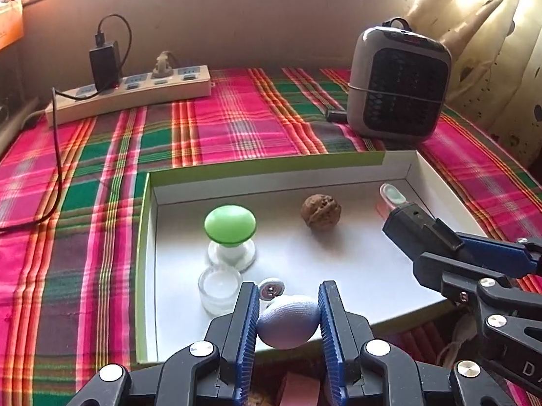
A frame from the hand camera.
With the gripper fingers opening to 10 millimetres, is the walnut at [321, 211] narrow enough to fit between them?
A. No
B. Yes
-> A.
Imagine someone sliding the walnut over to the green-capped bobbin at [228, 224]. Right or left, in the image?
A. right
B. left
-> B.
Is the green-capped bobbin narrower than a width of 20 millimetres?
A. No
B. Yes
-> A.
